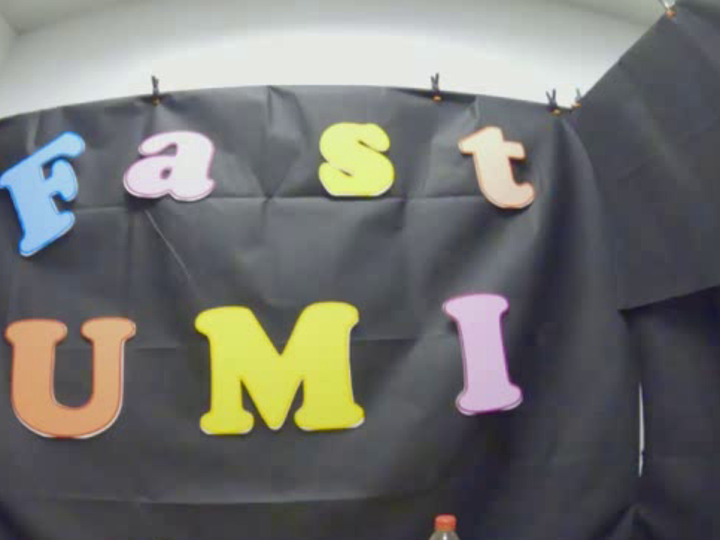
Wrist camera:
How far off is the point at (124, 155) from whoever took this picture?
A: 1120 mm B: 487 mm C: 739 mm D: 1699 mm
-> A
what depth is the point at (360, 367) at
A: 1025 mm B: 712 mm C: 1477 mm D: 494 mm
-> A
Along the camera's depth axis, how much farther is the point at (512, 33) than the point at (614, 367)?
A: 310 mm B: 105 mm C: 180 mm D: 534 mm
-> D
